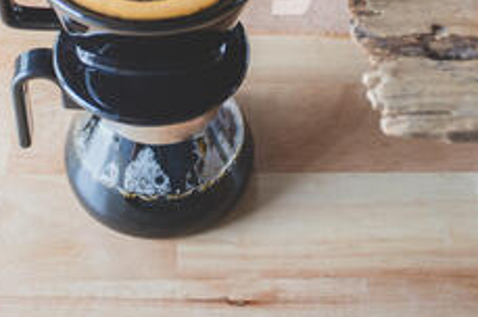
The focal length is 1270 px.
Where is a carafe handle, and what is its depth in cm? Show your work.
Location: (21, 88)
Endpoints: (21, 144), (38, 49)
Span in the image = sqrt((38 - 21)**2 + (144 - 49)**2) = 97 px
True span ~ 5.5 cm
Distance = focal length * true span / span in the image = 1270 * 5.5 / 97 = 72.0 cm
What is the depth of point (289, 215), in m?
0.763
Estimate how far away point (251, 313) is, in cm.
72.2
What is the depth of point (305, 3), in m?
0.875
